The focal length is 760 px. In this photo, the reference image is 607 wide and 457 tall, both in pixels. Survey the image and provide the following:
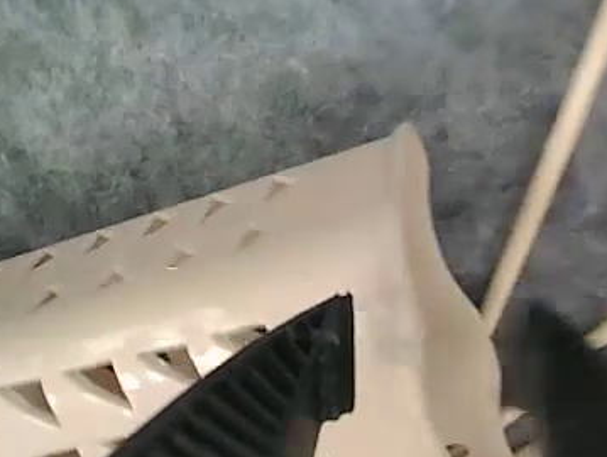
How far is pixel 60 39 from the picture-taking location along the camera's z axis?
20.8 cm

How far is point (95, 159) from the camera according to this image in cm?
22.0

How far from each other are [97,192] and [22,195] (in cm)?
2.1

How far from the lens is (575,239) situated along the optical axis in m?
0.21

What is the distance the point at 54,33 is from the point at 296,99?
0.06 meters

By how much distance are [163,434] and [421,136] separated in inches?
4.83

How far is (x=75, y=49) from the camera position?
209 mm

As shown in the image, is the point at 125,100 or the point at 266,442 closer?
the point at 266,442

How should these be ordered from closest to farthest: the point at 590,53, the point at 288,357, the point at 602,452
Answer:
the point at 602,452, the point at 288,357, the point at 590,53

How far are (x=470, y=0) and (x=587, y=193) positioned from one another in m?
0.06

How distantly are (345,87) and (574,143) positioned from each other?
0.06 metres

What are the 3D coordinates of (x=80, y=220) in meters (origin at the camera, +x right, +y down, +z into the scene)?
(-0.062, -0.002, 0.228)

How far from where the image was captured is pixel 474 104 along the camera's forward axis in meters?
0.20

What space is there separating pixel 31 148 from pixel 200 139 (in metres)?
0.05

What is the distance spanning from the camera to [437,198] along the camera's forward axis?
0.681 feet

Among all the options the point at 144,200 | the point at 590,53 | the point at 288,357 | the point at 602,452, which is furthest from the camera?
the point at 144,200

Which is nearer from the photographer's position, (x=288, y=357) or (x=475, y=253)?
(x=288, y=357)

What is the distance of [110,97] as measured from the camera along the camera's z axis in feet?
0.70

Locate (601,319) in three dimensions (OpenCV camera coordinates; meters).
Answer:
(0.087, 0.027, 0.215)

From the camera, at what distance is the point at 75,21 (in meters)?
0.21

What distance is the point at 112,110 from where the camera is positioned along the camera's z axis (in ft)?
0.70

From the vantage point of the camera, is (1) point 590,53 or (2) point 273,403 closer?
(2) point 273,403

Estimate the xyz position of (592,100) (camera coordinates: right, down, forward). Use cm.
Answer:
(7.5, -3.3, 18.9)
